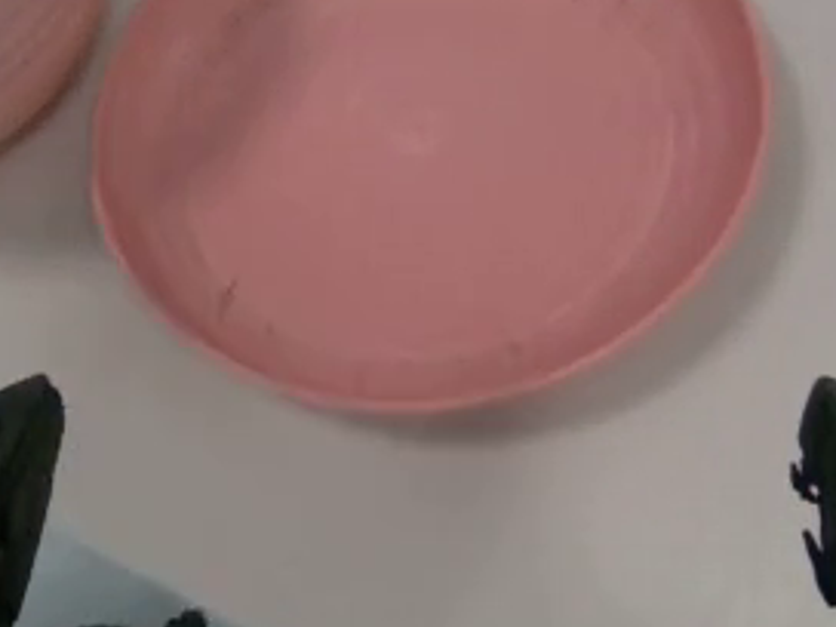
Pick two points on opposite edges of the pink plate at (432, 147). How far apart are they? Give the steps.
Physical size ≈ 16.9 cm
Edge pixels: (93, 147), (763, 147)
Apparent size = 763 − 93 = 670 px
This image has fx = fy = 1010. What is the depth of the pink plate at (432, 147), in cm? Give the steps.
Distance from the camera = focal length × physical size ÷ apparent size = 1010 × 16.9 ÷ 670 = 25.5 cm
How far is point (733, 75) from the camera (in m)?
0.248
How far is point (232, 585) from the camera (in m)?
0.234
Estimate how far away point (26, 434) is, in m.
0.107
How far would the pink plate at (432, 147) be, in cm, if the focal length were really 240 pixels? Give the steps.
Distance from the camera = focal length × physical size ÷ apparent size = 240 × 16.9 ÷ 670 = 6.1 cm
